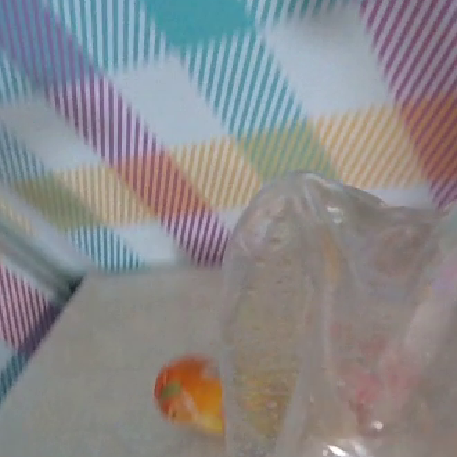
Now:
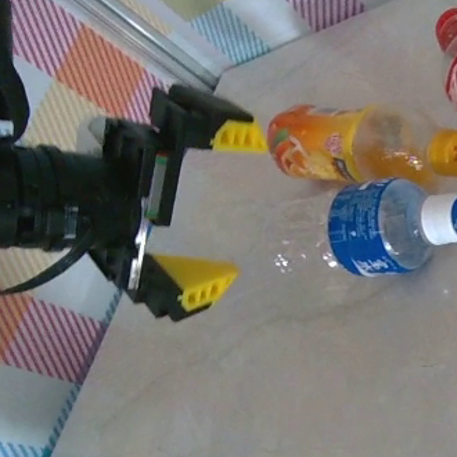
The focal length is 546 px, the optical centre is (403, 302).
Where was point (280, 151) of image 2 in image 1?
[168, 401]
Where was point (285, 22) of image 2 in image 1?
[167, 252]
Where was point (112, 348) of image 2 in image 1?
out of view
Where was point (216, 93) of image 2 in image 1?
[77, 296]
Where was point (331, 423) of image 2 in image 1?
out of view
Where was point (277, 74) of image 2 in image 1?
[152, 296]
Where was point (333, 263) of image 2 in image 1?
out of view
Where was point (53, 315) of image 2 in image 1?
out of view
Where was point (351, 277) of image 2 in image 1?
out of view
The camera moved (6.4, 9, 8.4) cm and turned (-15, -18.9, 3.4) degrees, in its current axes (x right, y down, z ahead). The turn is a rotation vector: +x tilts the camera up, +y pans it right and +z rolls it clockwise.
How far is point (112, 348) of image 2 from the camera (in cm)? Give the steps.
Match in image 1: out of view, so can't triangulate
Depth ≈ 64.6 cm
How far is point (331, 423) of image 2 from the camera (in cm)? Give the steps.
Match in image 1: out of view, so can't triangulate
Depth ≈ 37.9 cm
